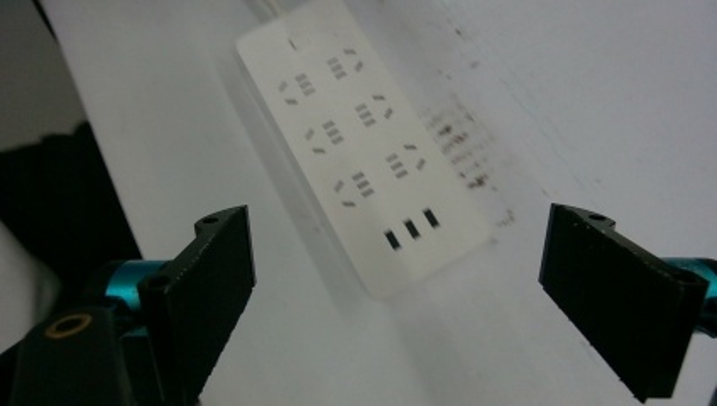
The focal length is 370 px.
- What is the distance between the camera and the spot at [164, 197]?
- 271 mm
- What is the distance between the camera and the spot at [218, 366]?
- 242 mm
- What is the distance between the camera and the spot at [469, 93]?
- 278 mm
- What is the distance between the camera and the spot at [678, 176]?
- 256 mm
